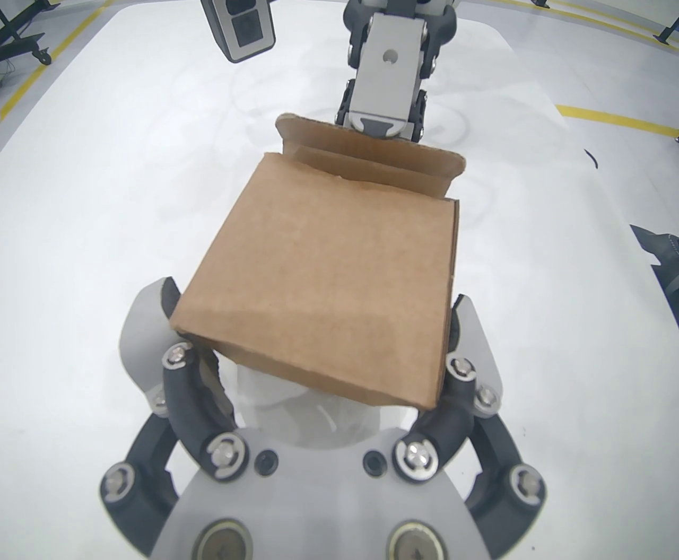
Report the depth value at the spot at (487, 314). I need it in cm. 16.5 cm
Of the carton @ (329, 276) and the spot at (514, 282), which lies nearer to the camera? the carton @ (329, 276)
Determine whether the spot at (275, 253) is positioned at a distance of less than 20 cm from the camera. yes
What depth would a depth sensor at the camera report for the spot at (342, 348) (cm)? 7.2 cm
